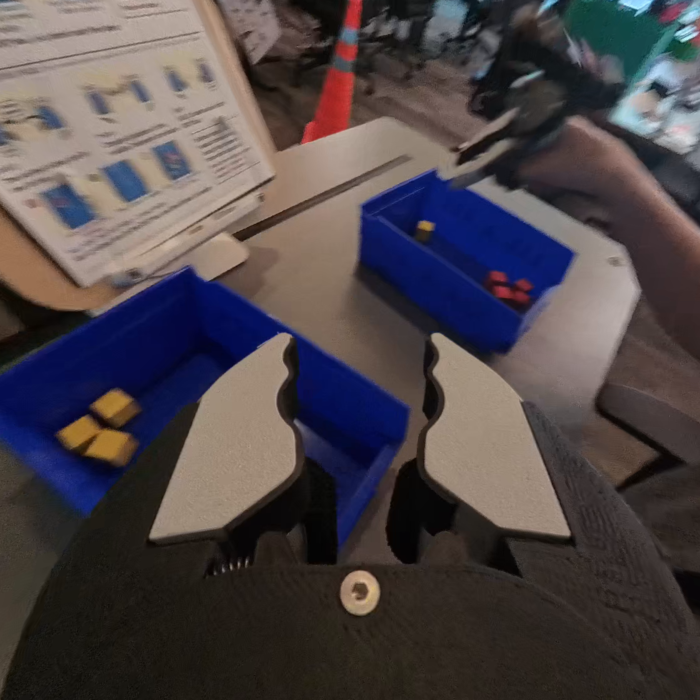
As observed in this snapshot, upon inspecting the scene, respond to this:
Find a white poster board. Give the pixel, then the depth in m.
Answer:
[93,114], 0.320 m

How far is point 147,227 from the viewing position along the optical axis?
36.2 centimetres

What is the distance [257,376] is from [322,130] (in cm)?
240.3

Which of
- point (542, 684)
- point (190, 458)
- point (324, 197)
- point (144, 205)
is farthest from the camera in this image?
point (324, 197)

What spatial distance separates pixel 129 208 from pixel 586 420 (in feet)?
2.014

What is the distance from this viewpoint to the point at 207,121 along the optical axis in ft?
1.317

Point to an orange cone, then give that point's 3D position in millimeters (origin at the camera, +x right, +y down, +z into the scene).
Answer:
[339, 79], at (-52, -1497, 1925)

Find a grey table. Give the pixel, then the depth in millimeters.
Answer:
[309,274], 541 millimeters

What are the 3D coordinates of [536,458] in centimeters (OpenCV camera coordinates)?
(4.2, 2.4, 7.2)

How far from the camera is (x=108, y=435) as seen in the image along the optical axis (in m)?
0.329

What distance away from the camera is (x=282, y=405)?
0.093m

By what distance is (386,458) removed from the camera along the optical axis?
0.331 metres

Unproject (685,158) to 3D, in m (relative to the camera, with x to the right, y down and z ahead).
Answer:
(1.785, -1.013, 1.750)

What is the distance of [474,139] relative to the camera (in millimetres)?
444

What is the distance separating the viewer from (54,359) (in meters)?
0.300

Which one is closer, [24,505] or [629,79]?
[24,505]

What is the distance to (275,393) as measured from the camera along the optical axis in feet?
0.312

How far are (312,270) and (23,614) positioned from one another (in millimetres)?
482

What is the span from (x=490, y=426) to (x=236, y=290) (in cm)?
47.4

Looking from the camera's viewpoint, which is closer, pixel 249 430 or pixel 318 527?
pixel 249 430
